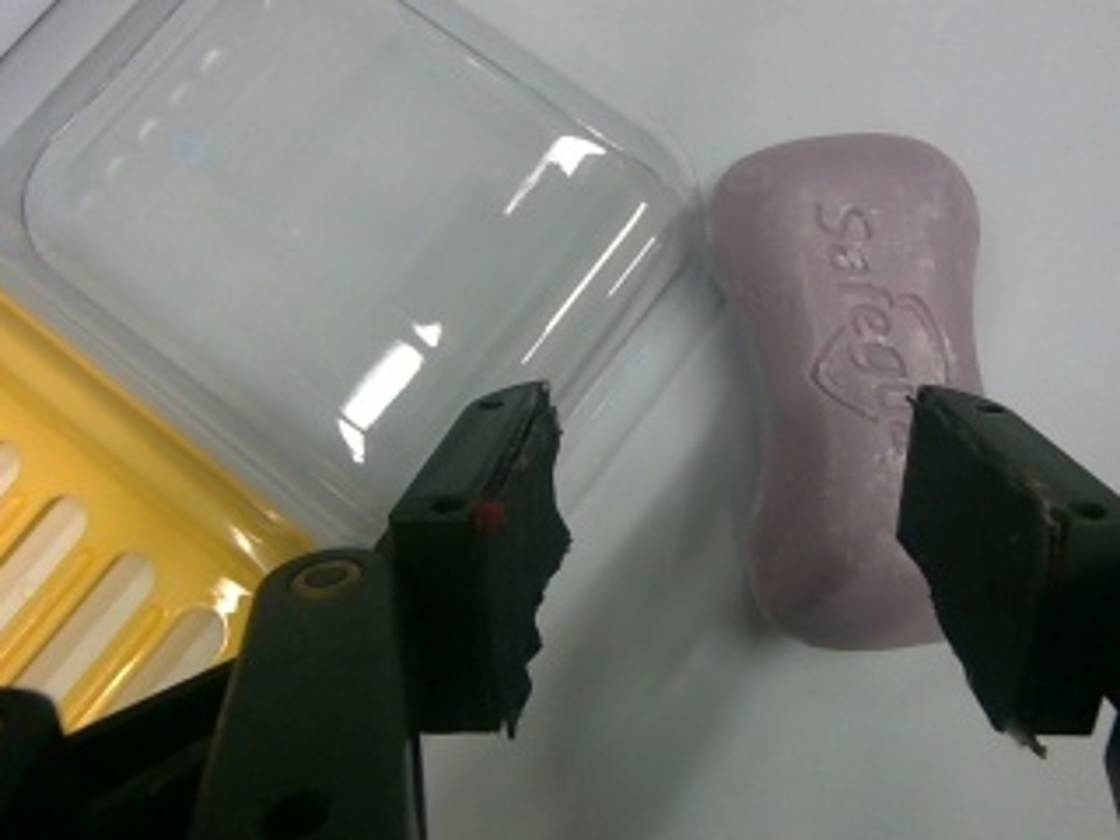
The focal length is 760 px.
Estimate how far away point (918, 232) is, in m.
0.13
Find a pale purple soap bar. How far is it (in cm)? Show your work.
Pixel: (845, 211)
Opposite edges: (845, 138), (845, 645)
Size in the image = 645 − 138 = 507 px
Actual size ≈ 8.9 cm
Depth = focal length × actual size / size in the image = 760 × 8.9 / 507 = 13.3 cm
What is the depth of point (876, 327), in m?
0.13
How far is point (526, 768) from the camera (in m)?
0.14
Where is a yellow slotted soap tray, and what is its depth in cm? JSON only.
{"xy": [103, 547], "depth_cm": 14.1}
